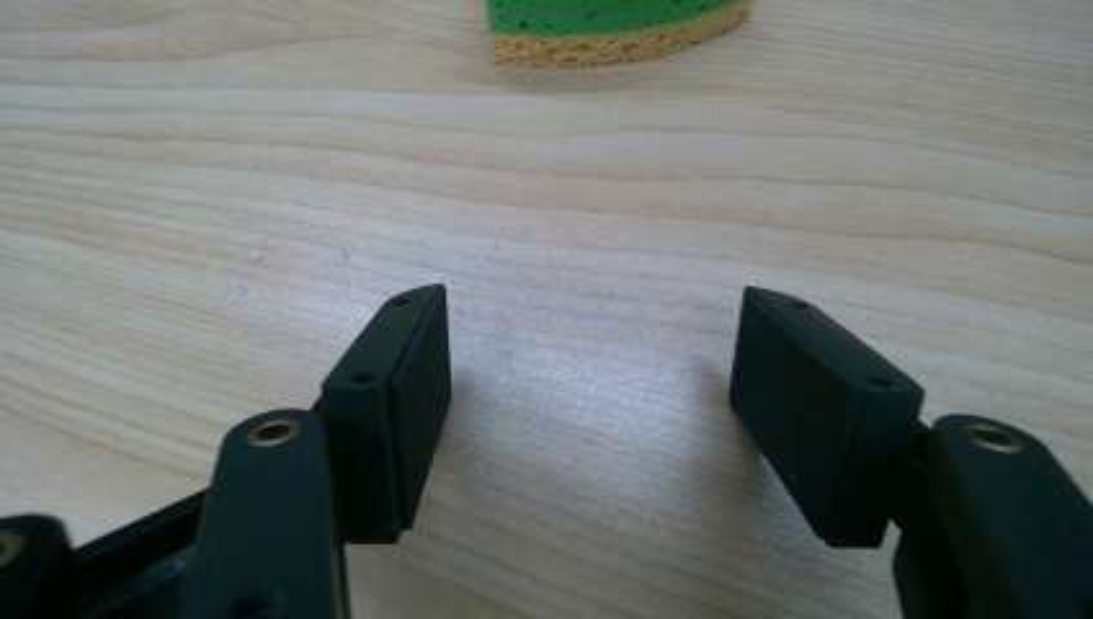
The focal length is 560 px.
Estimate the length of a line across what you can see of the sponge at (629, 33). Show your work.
True span ≈ 6.7 cm
Edges: (491, 33), (723, 33)
Span in the image = 723 − 491 = 232 px
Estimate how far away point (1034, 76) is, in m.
0.155
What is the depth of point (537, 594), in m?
0.091
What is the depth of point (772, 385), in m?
0.082
